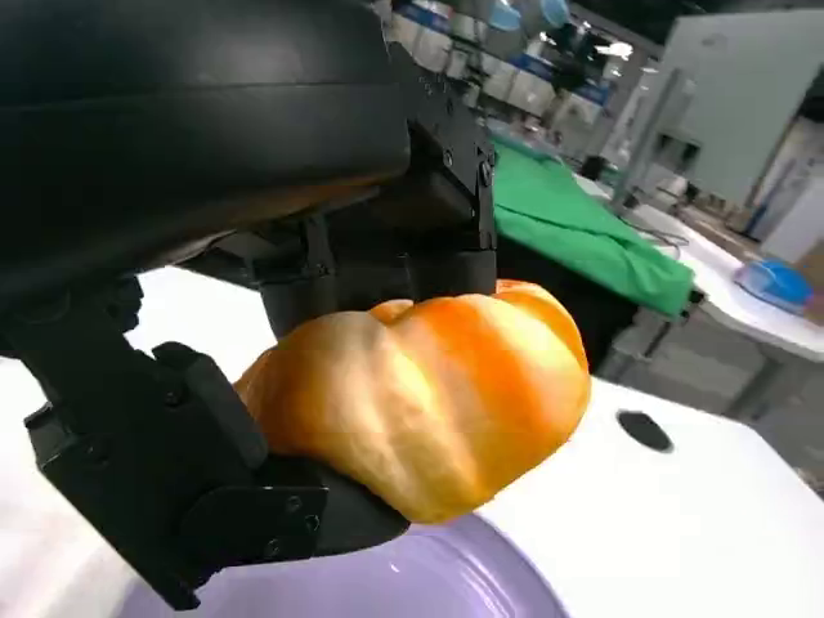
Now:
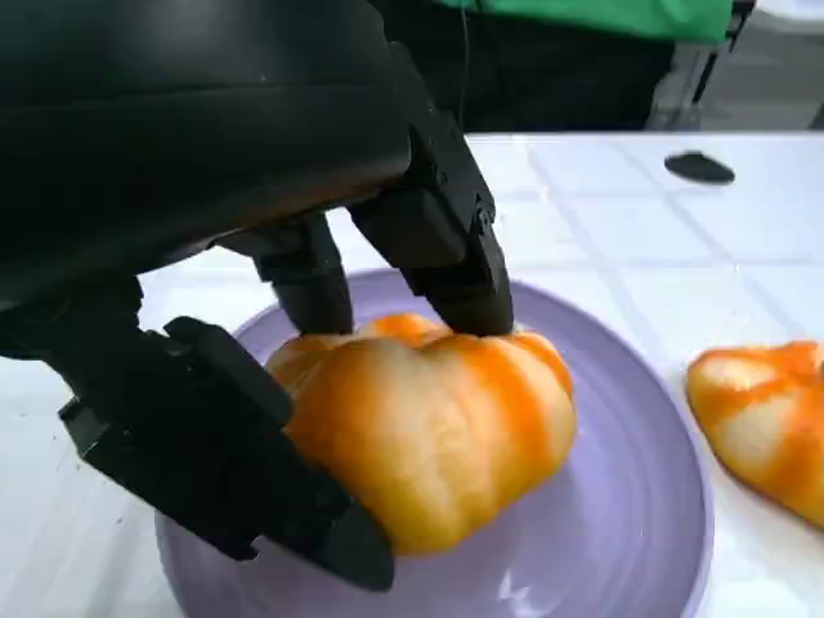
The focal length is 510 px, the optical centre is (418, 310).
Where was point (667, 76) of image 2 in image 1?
[628, 328]
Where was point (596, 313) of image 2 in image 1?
[539, 558]
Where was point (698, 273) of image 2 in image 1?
[631, 539]
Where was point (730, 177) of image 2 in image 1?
[668, 445]
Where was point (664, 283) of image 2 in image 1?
[601, 542]
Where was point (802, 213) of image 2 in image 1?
[722, 500]
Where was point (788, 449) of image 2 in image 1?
out of view
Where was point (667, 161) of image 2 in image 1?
[618, 415]
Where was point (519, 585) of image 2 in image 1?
out of view
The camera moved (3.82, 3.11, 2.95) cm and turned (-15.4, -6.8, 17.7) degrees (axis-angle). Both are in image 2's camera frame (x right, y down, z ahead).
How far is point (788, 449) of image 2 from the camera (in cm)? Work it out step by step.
In image 1: out of view, so can't triangulate
Depth ~ 18.8 cm
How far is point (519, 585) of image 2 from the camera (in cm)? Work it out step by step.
In image 1: out of view, so can't triangulate
Depth ~ 17.0 cm
